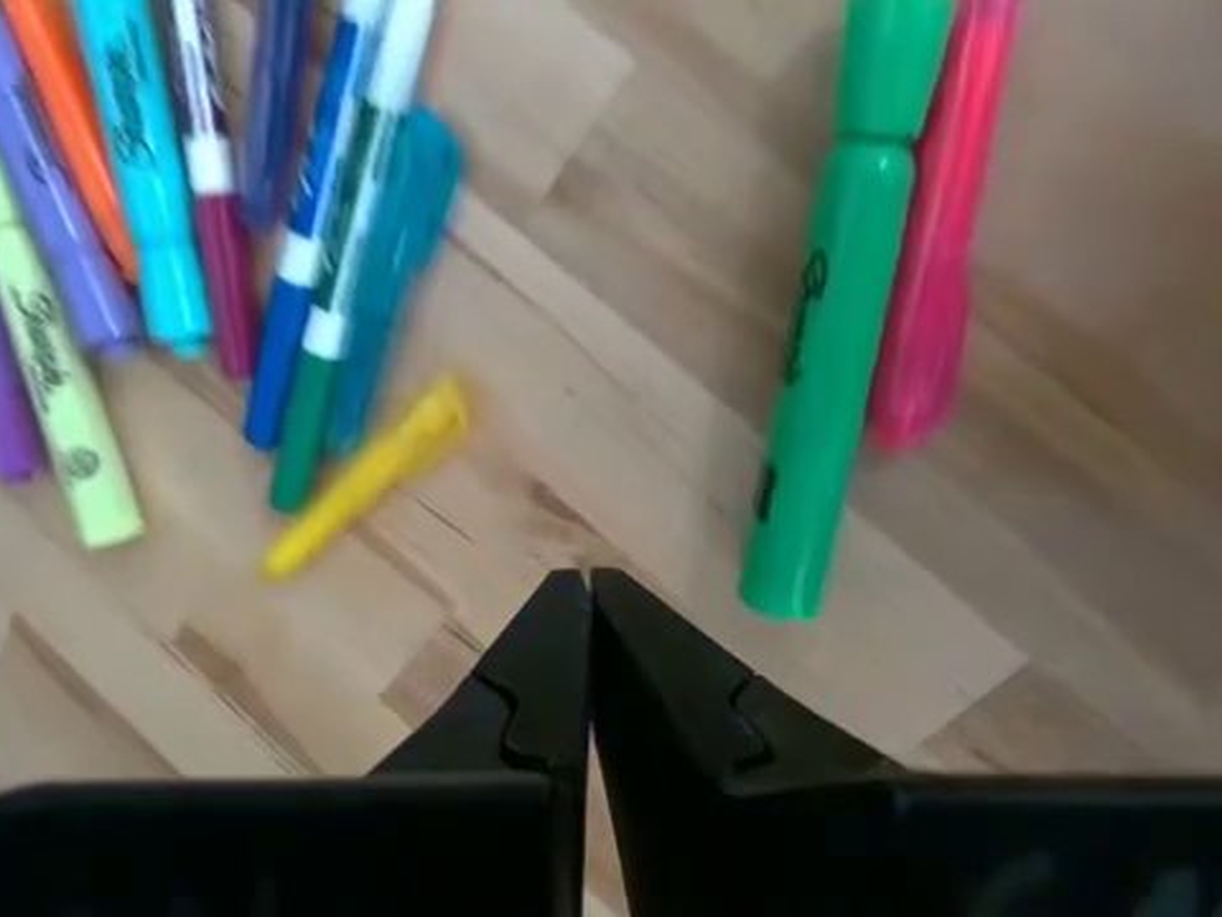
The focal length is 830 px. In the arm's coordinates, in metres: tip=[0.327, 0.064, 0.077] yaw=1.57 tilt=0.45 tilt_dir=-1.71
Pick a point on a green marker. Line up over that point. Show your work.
Green marker: at (823, 383)
Going straight down, the gripper lands at: (727, 440)
Offset right in the picture ≈ 0.020 m
Offset up in the picture ≈ 0.018 m
Picture right, in the arm's axes = (cos(yaw), sin(yaw)) = (cos(1.57), sin(1.57)) = (0.001, 1.000)
Picture up, in the arm's axes = (-sin(yaw), cos(yaw)) = (-1.000, 0.001)
Move = offset right * picture right + offset up * picture up = 0.020 * (0.001, 1.000) + 0.018 * (-1.000, 0.001) = (-0.018, 0.020) m
Goal = tip + move = (0.327, 0.064) + (-0.018, 0.020) = (0.309, 0.084) m
Length of the move = sqrt((-0.018)^2 + 0.020^2) = 0.027 m
Lined up before moving (within 0.02 m)? 0.027 >= 0.02, so no
